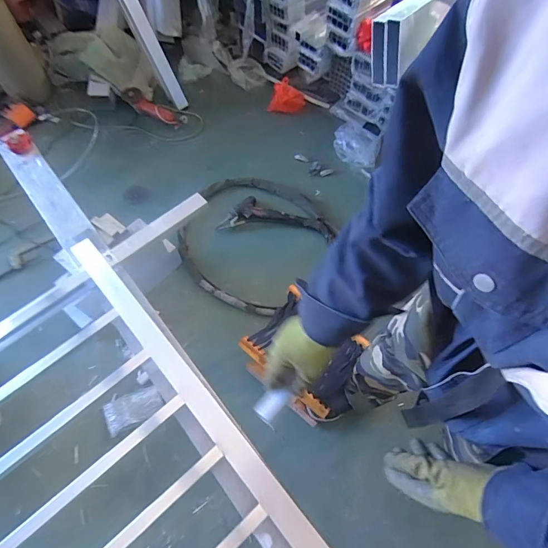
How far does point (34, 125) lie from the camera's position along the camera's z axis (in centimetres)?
172.3

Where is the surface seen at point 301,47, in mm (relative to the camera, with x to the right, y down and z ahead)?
(119, -979, 1614)

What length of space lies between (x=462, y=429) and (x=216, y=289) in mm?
1003

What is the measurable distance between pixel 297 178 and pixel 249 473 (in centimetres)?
121.8

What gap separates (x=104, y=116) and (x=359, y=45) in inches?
45.91

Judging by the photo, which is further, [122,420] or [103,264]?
[122,420]

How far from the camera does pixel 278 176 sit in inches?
64.25

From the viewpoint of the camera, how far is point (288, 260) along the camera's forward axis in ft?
4.800

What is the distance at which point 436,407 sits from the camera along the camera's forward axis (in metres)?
0.527

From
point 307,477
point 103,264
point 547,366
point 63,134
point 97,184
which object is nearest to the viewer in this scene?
point 547,366

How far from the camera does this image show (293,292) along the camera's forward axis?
43.26 inches

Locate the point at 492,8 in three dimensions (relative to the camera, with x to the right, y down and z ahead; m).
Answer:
(0.128, -0.156, 0.219)

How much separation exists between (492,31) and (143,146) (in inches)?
66.66

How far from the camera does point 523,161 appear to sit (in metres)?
0.222

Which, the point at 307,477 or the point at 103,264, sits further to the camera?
the point at 307,477

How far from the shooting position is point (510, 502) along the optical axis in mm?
393

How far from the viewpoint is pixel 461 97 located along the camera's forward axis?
0.248 m

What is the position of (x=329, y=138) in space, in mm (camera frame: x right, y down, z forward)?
(253, -611, 1688)

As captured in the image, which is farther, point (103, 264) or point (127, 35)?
point (127, 35)

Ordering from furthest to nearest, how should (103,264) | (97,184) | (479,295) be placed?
(97,184) > (103,264) > (479,295)

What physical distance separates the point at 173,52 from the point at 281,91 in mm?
607

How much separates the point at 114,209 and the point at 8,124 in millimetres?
733

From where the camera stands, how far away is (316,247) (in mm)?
1482
